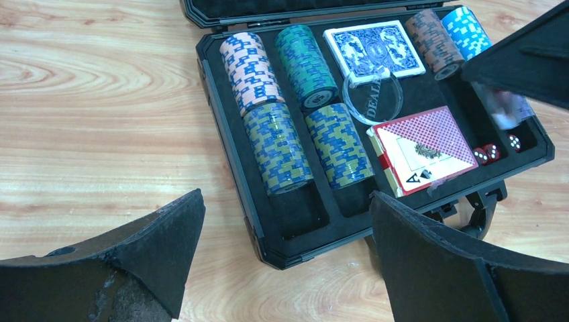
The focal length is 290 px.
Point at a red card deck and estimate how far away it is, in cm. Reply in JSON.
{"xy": [426, 144], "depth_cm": 25.9}
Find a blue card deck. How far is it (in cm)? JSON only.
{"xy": [374, 50], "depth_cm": 28.4}
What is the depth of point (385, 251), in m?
0.13
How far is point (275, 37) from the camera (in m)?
0.27
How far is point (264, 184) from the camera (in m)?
0.22
